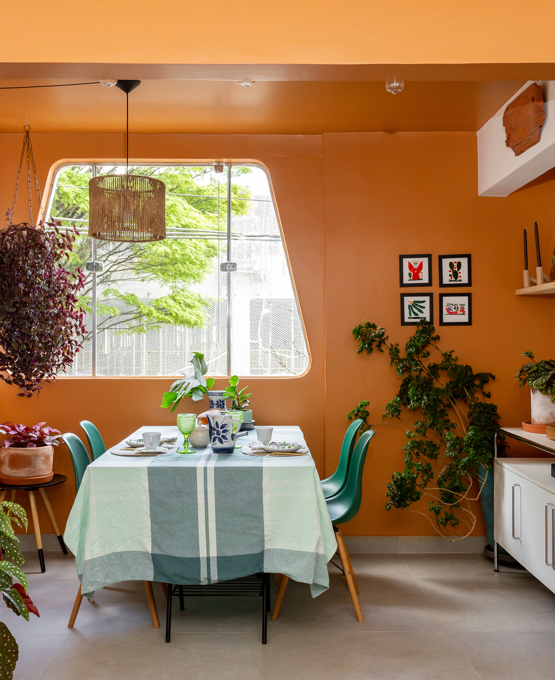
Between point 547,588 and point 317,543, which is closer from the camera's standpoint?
point 317,543

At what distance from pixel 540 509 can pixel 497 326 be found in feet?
4.88

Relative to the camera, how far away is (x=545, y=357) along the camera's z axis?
424cm

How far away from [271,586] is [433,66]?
293cm

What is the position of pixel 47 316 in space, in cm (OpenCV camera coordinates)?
(-152, -16, 387)

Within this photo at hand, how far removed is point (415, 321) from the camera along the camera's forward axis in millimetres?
4281

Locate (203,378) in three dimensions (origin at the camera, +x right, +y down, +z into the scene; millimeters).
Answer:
(-528, 280, 4195)

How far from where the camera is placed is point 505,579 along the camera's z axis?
3670 mm

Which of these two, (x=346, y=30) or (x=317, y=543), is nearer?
(x=346, y=30)

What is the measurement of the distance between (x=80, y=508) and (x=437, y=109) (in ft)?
10.7

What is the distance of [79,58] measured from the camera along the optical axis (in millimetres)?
2051

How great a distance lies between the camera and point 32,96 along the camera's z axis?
3695mm

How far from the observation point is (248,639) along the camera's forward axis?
2855 millimetres

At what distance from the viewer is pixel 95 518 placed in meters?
2.79

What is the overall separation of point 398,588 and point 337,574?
40 centimetres

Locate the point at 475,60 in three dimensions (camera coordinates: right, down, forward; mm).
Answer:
(705, -996, 2082)

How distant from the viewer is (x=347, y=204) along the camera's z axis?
4.32 meters

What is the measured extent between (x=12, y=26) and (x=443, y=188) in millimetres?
3117

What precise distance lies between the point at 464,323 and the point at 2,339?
3180 mm

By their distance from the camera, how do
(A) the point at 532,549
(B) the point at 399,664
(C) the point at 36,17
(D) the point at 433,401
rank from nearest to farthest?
1. (C) the point at 36,17
2. (B) the point at 399,664
3. (A) the point at 532,549
4. (D) the point at 433,401

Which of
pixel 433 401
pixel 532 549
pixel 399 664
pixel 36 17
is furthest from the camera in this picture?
pixel 433 401

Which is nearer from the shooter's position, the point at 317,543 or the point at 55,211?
the point at 317,543

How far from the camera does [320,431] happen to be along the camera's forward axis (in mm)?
4316
